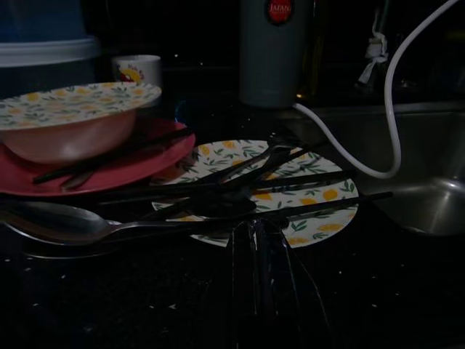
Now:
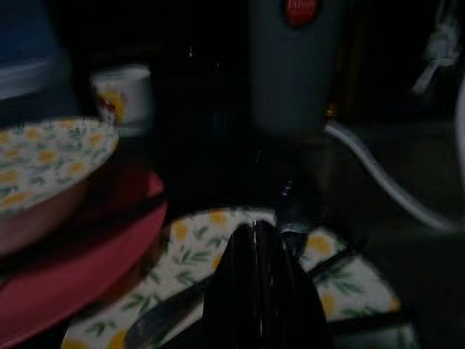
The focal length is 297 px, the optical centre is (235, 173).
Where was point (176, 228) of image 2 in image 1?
[202, 149]
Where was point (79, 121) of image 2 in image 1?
[119, 84]
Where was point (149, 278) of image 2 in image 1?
[190, 170]
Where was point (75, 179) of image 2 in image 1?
[142, 104]
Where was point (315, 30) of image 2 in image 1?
[289, 27]
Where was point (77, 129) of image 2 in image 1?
[118, 88]
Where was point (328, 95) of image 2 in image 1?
[297, 78]
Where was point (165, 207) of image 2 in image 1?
[193, 135]
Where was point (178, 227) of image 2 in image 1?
[203, 148]
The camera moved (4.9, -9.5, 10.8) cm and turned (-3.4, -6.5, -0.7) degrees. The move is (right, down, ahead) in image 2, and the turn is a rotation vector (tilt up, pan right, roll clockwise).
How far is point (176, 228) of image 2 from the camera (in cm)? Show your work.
Match in image 1: (202, 149)
Lens distortion: small
With the camera's turn undone = (202, 149) rotated by (3.4, 6.5, 0.7) degrees = (236, 131)
Disparity in y = 131 - 228 = -97 px
Pixels from centre = 131 - 173 = -42 px
Depth = (focal length · move down - pixels from centre · move ahead) / disparity = (297 · (-9.5) - (-42) · 10.8) / (-97) = (-2821.5 - (-453.6)) / (-97) = -2367.9 / (-97) = 24.4 cm
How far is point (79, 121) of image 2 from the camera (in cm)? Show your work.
Match in image 1: (119, 84)
Lens distortion: small
With the camera's turn undone = (119, 84) rotated by (3.4, 6.5, 0.7) degrees = (156, 67)
Disparity in x = 156 - 79 = 77 px
Pixels from centre = 156 - 235 = -79 px
Depth = (focal length · move right - pixels from centre · move ahead) / disparity = (297 · 4.9 - (-79) · 10.8) / 77 = (1455.3 - (-853.2)) / 77 = 2308.5 / 77 = 30.0 cm
